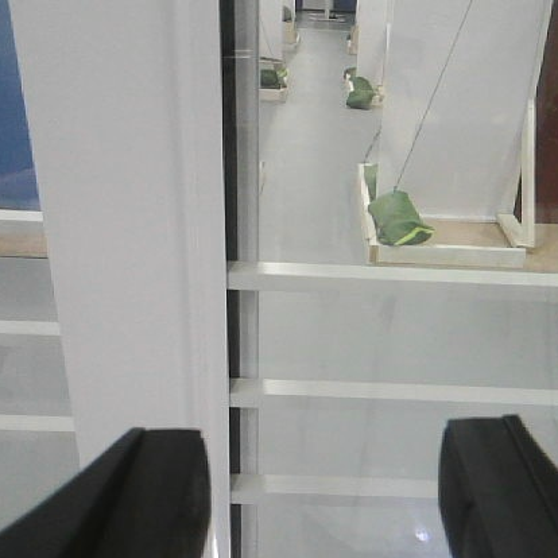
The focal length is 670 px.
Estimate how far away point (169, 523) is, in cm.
8.7
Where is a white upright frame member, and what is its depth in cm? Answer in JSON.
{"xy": [126, 217], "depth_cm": 29.8}
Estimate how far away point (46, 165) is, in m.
0.287
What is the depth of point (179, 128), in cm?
28.0
